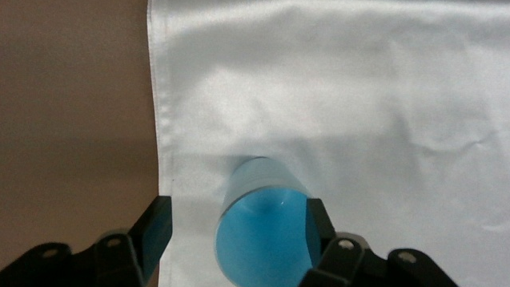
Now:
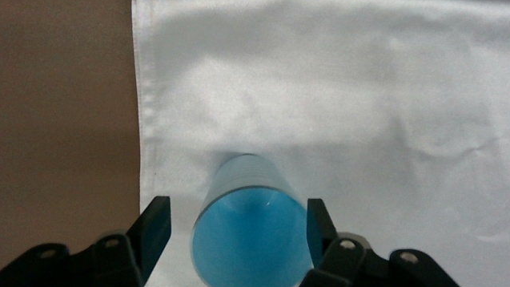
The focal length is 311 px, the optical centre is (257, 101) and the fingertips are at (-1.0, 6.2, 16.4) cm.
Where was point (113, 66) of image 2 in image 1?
[129, 80]
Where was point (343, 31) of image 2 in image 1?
[345, 37]
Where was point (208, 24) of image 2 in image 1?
[219, 37]
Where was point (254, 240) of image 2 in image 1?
[271, 238]
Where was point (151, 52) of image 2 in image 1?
[166, 65]
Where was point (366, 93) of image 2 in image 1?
[369, 94]
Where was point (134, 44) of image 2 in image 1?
[150, 59]
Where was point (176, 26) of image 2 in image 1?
[189, 40]
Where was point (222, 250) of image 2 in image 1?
[243, 249]
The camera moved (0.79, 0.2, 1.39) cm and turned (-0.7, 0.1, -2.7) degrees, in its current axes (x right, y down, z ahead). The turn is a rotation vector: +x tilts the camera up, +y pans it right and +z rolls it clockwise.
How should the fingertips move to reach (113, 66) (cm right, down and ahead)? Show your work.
Same point in image 1: (129, 80)
Lens distortion: small, but the parallax is too slight for a reliable depth
Depth by eye ~ 24.4 cm
Right of the camera = (x - centre x) * depth / focal length = (113 - 257) * 24.4 / 311 = -11.3 cm
Down from the camera = (y - centre y) * depth / focal length = (66 - 101) * 24.4 / 311 = -2.7 cm
From the fingertips = (right, down, depth) - fingertips = (-11.3, -2.7, 24.4) - (-1.0, 6.2, 16.4) = (-10.3, -8.9, 8.0) cm
Between the fingers? no
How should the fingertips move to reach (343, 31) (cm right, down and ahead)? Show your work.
Same point in image 1: (345, 37)
Lens distortion: small
Corrected for the turn = (345, 37) rotated by (0.7, -0.1, 2.7) degrees = (348, 37)
Disparity in y = 37 - 31 = 6 px, too small to triangulate
Depth by eye ~ 24.1 cm
Right of the camera = (x - centre x) * depth / focal length = (343 - 257) * 24.1 / 311 = 6.7 cm
Down from the camera = (y - centre y) * depth / focal length = (31 - 101) * 24.1 / 311 = -5.4 cm
From the fingertips = (right, down, depth) - fingertips = (6.7, -5.4, 24.1) - (-1.0, 6.2, 16.4) = (7.7, -11.6, 7.7) cm
Between the fingers? no
